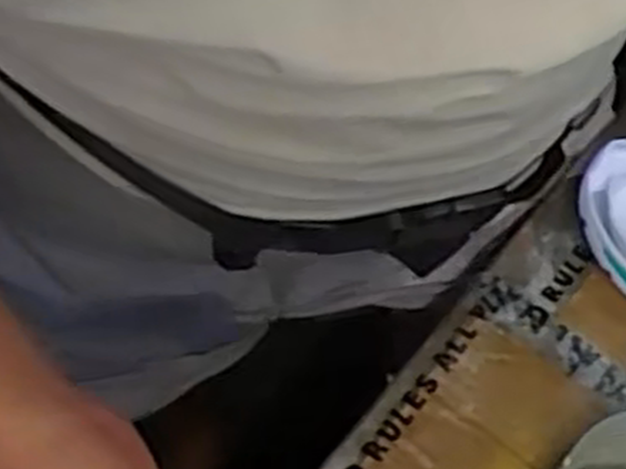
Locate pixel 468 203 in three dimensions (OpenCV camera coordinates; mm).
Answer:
(68, -14, 466)

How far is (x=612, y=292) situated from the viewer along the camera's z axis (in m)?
0.652

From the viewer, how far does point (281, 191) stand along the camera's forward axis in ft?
1.413

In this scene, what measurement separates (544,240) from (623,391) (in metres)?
0.111

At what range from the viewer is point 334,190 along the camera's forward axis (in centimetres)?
43.3

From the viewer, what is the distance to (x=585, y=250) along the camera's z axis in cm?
66.6

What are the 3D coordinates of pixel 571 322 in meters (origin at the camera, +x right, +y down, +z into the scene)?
(0.158, 0.054, 0.645)

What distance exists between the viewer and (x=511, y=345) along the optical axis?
63.4 centimetres

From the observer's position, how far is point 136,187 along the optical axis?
0.479 m

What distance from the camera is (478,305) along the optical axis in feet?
2.123

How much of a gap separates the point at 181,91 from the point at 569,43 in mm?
133

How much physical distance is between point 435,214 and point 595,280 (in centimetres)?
22.8

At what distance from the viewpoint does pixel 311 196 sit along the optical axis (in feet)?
1.428

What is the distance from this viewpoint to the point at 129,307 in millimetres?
773

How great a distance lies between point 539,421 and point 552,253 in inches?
4.51

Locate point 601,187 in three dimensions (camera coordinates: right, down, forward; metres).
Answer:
(0.176, -0.029, 0.641)

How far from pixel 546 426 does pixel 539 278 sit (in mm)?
97

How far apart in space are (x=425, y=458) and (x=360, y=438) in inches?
1.55
